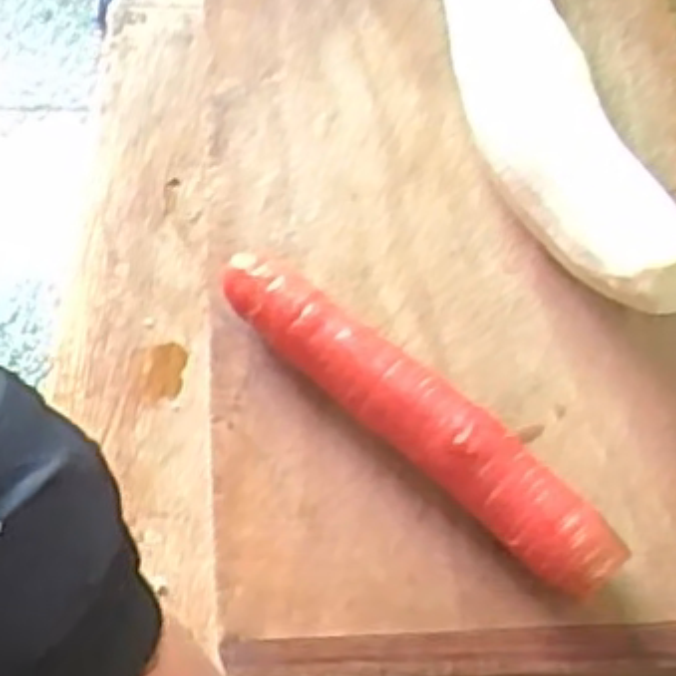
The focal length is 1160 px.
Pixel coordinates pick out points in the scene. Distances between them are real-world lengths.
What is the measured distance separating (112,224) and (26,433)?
27.1 centimetres

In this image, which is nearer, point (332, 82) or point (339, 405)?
point (339, 405)

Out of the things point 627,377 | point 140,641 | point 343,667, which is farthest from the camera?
point 627,377

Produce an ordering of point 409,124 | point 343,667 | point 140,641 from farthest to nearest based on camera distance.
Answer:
1. point 409,124
2. point 343,667
3. point 140,641

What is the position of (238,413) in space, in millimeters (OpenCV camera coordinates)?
(-42, 32, 490)

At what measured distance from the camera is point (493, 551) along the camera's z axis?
0.465 m

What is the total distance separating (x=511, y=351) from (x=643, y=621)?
0.124 m

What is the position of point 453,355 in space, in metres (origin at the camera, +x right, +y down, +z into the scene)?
(0.050, 0.008, 0.508)

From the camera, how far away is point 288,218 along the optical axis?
1.777 feet

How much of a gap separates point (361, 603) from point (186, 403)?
0.432 feet

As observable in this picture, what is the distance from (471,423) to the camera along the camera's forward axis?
17.95 inches

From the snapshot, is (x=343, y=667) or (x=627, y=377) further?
(x=627, y=377)

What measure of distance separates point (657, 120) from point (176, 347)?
259mm

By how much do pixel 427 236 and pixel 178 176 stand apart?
0.448 feet

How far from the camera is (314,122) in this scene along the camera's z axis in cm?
56.8

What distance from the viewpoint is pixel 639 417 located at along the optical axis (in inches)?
19.73

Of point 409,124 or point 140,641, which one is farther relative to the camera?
point 409,124

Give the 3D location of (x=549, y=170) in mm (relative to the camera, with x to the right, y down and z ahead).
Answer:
(91, -72, 505)

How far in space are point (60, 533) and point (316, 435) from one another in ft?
0.624

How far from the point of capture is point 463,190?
55.6 centimetres

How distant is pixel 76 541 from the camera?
12.41 inches

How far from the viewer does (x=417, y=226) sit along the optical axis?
1.790 ft

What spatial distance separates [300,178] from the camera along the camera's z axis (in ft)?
1.812
